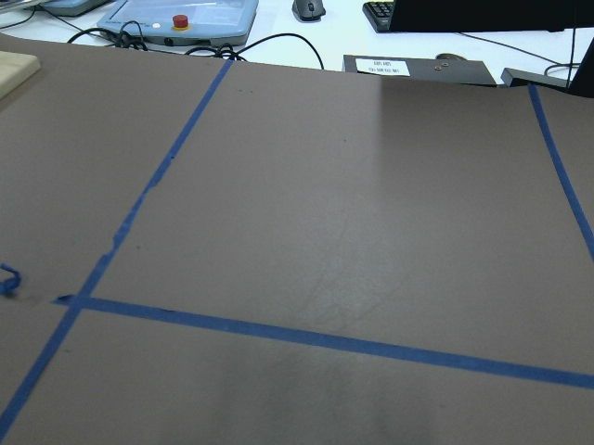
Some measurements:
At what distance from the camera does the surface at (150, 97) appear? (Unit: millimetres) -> 514 millimetres.
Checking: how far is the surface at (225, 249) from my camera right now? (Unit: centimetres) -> 35.7 centimetres.
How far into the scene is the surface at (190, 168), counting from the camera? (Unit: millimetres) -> 428 millimetres.
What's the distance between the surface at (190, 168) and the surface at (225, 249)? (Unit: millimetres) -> 115 millimetres.
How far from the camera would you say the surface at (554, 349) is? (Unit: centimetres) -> 30.6 centimetres.
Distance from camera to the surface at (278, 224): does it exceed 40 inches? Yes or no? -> No.
